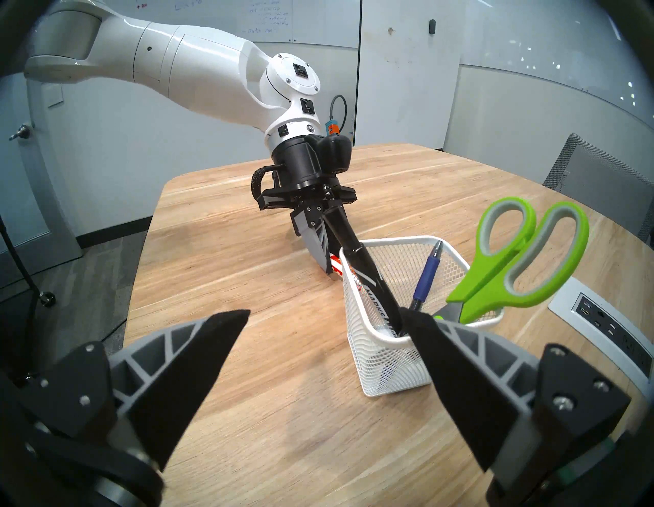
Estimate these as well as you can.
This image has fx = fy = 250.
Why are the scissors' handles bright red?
They aren't red; they're green.
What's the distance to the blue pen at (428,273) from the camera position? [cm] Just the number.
20
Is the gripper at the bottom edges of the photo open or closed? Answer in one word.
Open
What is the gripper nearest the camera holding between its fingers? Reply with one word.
Nothing
